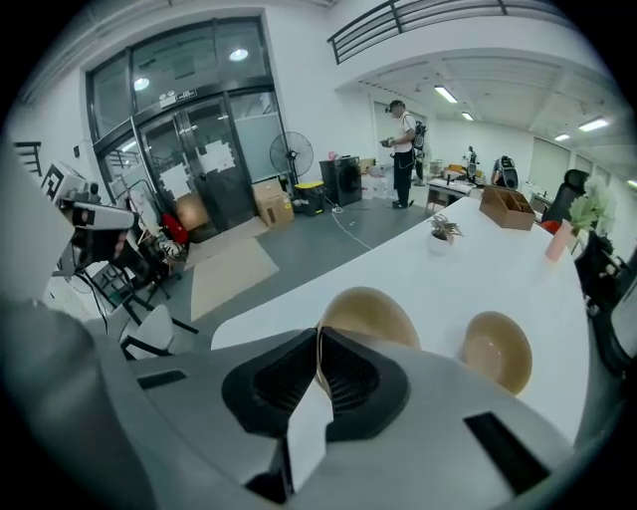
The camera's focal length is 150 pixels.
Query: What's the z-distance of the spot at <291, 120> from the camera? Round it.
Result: around 217 centimeters
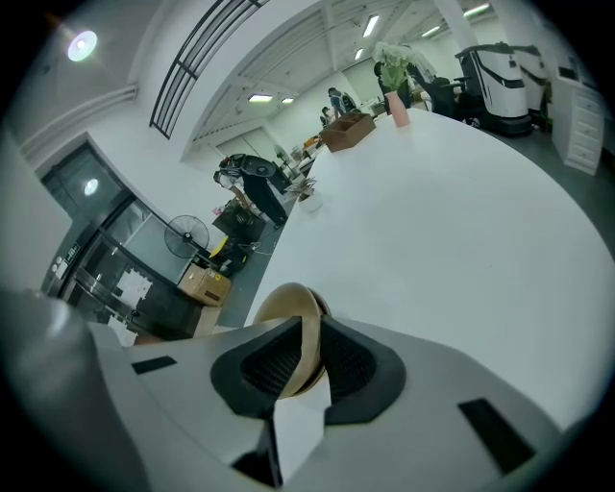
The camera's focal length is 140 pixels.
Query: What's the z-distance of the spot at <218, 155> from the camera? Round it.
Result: around 320 centimeters
